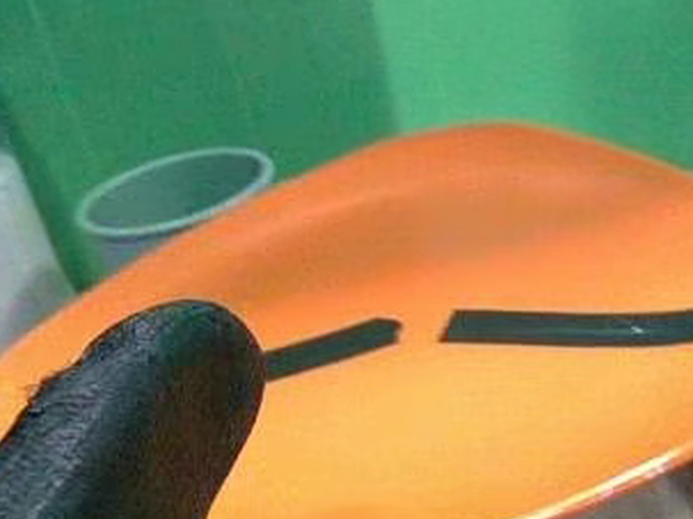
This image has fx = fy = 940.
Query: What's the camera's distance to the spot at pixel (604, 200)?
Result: ~32.0cm
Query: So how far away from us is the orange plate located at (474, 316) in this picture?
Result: ~26.8cm
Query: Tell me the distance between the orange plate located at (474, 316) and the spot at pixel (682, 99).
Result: ~27.0cm
